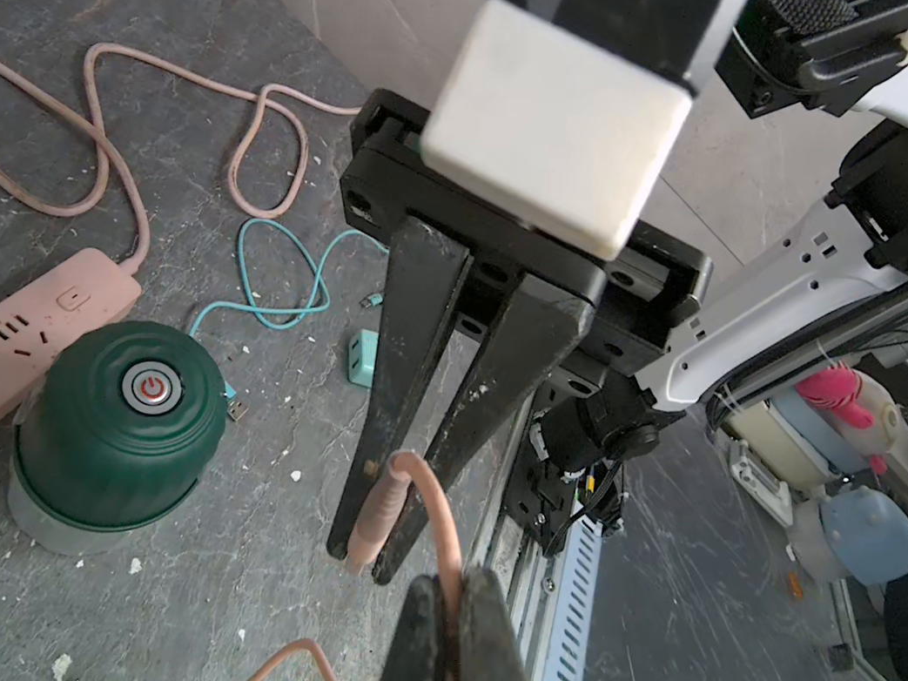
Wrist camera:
To remove the green grinder from the shot by discarding one half, left or right, which half goes?
left
If the camera turned toward the green grinder and badly overshot, from which edge of the view would the green grinder leave, right or left?
right
